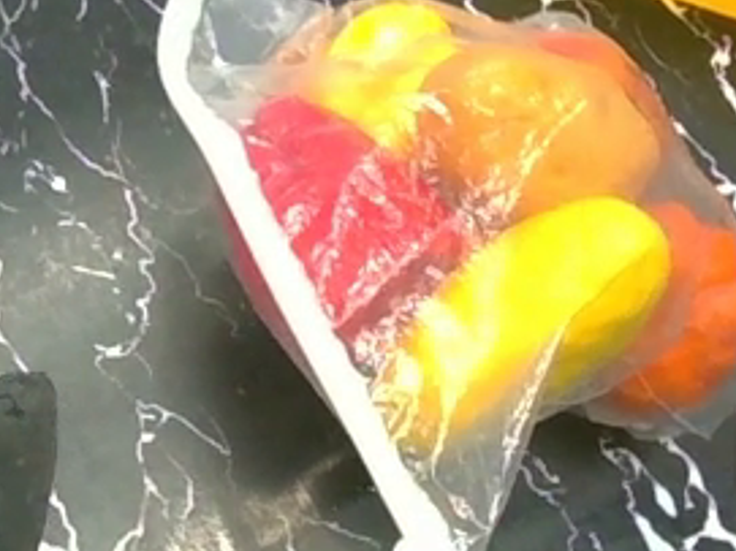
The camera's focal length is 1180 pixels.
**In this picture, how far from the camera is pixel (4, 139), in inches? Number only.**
20.0

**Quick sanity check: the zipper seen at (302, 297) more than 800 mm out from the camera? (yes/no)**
No.

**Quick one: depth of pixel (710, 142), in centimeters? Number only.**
57.4

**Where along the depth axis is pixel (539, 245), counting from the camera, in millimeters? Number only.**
373

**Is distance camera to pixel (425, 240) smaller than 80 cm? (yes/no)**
Yes.

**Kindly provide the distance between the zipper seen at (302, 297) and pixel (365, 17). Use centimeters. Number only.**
13.6

